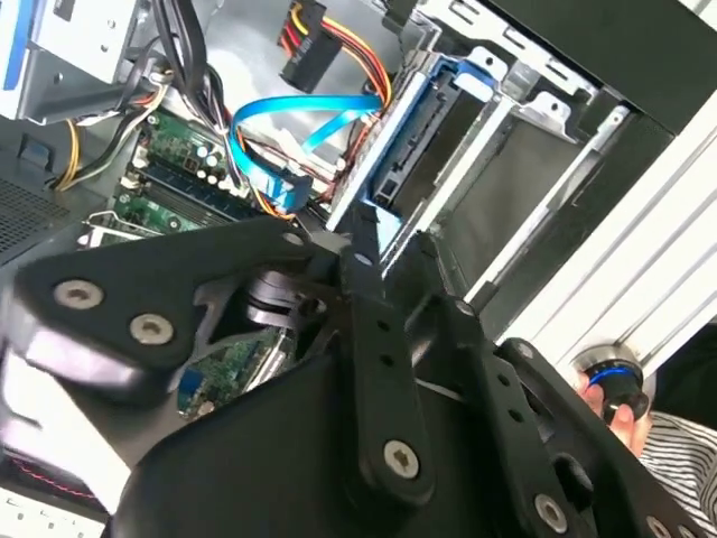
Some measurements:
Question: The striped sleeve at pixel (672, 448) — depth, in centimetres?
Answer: 70.3 cm.

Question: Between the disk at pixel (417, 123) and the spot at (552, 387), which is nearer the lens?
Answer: The spot at (552, 387) is closer.

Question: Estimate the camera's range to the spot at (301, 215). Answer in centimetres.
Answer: 29.8 cm from the camera.

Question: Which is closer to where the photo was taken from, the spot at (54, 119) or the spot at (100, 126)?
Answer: The closer one is the spot at (54, 119).

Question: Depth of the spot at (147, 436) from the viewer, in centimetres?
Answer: It's about 6.3 cm away.

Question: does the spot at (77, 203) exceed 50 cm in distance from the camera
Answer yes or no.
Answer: no

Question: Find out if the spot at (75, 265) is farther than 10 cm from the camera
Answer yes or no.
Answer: no

